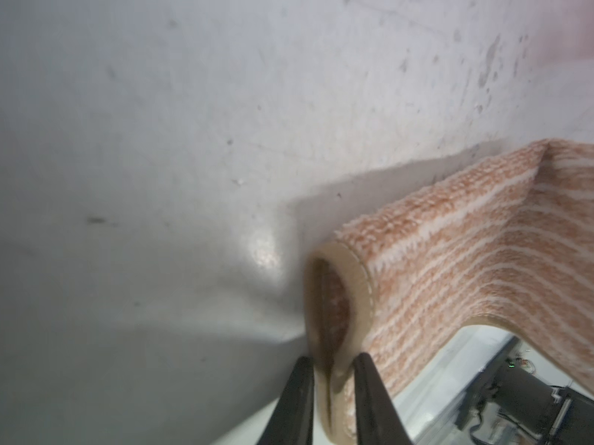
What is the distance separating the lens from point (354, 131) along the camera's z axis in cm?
7.1

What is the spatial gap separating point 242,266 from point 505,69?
136 mm

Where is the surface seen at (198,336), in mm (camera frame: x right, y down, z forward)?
(-25, 28, 67)

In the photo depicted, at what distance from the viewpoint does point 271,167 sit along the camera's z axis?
62 mm

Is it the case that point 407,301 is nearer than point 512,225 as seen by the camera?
Yes

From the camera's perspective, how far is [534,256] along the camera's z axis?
118 millimetres

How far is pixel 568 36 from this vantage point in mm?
129

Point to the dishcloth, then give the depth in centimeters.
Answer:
[497,251], 12.4 centimeters

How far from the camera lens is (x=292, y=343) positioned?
8.9 cm

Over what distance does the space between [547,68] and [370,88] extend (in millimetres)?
142

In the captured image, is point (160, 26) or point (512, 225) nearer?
point (160, 26)

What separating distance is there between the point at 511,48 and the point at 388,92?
0.268ft

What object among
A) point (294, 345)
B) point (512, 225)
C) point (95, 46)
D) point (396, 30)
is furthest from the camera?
point (512, 225)

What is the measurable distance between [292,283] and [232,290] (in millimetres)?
19

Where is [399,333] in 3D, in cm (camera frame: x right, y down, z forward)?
(4.1, 4.2, 9.6)

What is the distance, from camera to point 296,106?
60 mm

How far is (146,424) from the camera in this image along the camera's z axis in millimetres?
68

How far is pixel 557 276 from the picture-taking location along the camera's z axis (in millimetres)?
112
